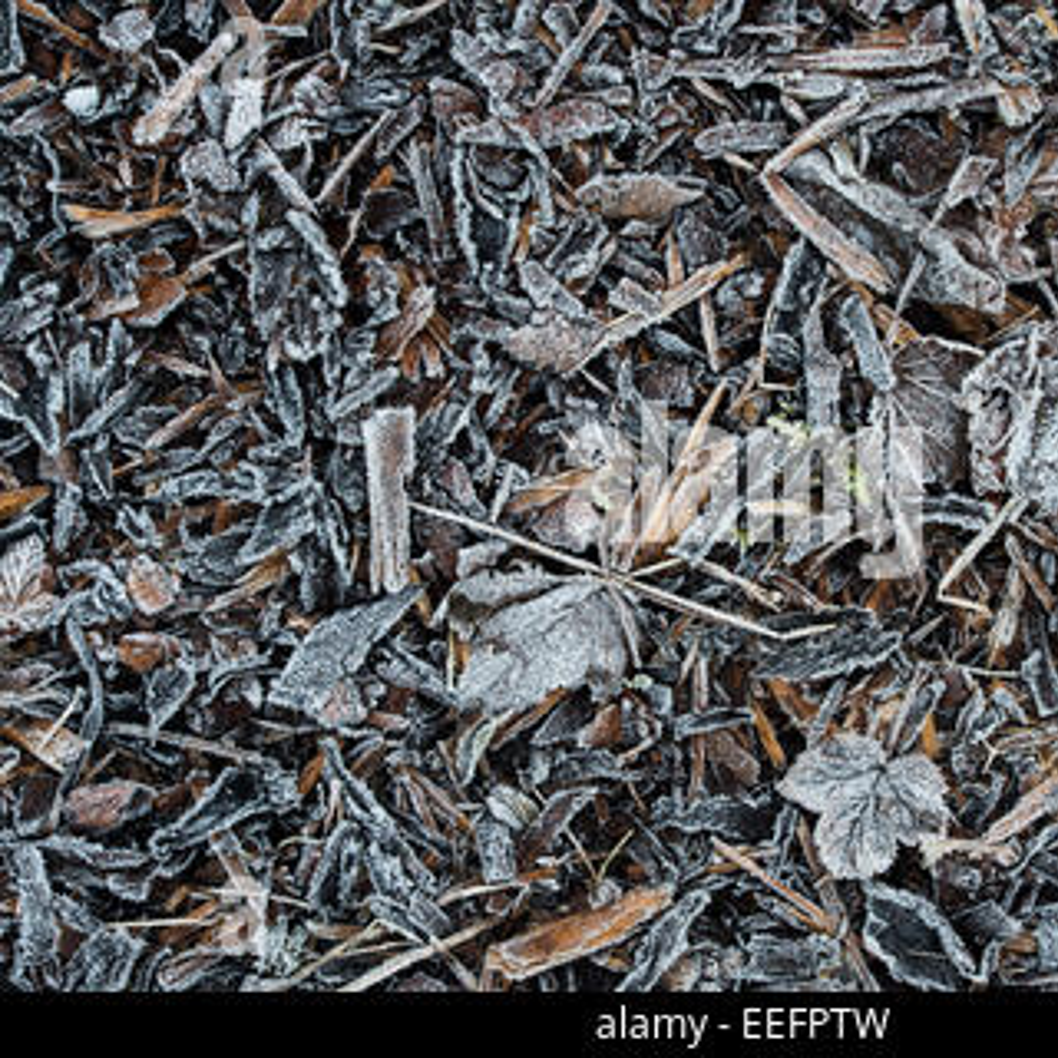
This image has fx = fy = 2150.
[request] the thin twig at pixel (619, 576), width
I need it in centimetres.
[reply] 0.4 centimetres
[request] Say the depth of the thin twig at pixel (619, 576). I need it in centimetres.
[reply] 64.1 centimetres
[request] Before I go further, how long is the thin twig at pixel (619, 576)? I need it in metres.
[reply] 0.130 metres
